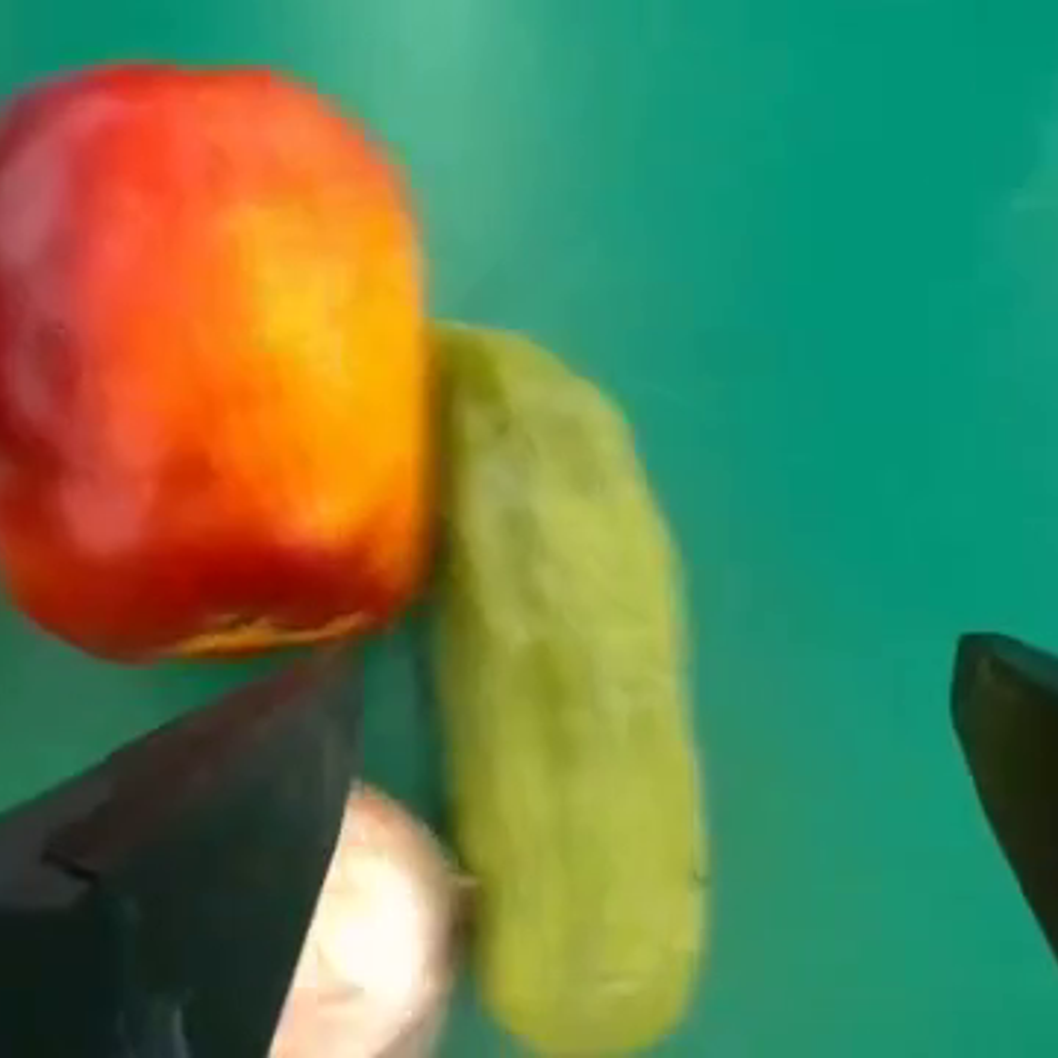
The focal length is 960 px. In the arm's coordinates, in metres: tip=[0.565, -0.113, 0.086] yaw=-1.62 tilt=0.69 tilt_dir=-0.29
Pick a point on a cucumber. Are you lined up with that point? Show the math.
Cucumber: at (574, 783)
Where the gripper would land if lowered straight down: (553, 734)
Gap right in the picture ~ 0.004 m
Gap up in the picture ~ -0.008 m
Picture right, in the arm's axes = (cos(yaw), sin(yaw)) = (cos(-1.62), sin(-1.62)) = (-0.049, -0.999)
Picture up, in the arm's axes = (-sin(yaw), cos(yaw)) = (0.999, -0.049)
Move = gap right * picture right + gap up * picture up = 0.004 * (-0.049, -0.999) + (-0.008) * (0.999, -0.049) = (-0.008, -0.004) m
New position = tip + move = (0.565, -0.113) + (-0.008, -0.004) = (0.557, -0.117) m
Length of the move = sqrt((-0.008)**2 + (-0.004)**2) = 0.009 m
Lined up (within 0.02 m)? 0.009 < 0.02, so yes
